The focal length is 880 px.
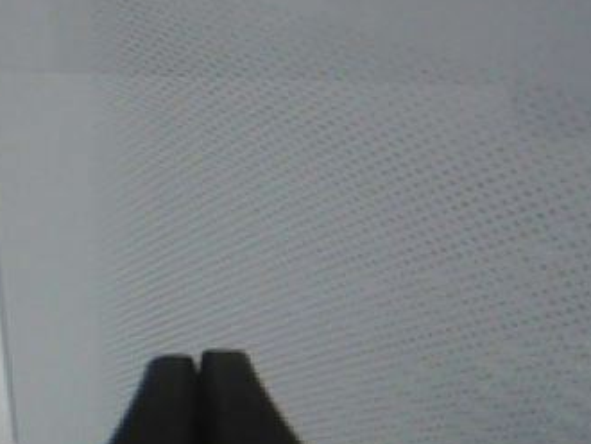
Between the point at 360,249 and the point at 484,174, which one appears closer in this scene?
the point at 484,174

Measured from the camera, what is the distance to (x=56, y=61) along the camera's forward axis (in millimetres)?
214

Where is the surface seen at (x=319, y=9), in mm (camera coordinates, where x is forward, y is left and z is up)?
(167, -4, 40)

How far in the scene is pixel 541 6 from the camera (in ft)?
0.48

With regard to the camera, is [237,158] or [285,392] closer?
[237,158]

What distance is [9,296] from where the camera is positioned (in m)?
0.28

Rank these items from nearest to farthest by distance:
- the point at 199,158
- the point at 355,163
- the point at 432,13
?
the point at 432,13 → the point at 355,163 → the point at 199,158

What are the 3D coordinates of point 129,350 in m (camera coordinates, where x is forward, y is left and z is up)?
(0.253, 0.048, -0.037)

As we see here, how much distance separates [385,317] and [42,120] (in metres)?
0.10

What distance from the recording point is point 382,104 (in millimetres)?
169

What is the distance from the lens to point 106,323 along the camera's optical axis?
0.25 m

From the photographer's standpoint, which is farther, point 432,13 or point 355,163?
point 355,163

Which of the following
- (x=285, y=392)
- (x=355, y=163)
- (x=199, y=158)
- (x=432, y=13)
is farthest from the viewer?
(x=285, y=392)

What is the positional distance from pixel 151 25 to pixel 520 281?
0.306 ft

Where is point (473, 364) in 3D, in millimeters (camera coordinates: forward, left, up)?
(186, -36, -29)

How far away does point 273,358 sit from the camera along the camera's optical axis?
0.22 m

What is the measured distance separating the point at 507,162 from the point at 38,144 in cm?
12.9

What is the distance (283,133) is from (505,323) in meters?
0.06

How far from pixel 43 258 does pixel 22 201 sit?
0.74 inches

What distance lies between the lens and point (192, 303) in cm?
22.7

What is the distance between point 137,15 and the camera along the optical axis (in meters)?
0.19

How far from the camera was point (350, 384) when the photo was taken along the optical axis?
20.8 cm
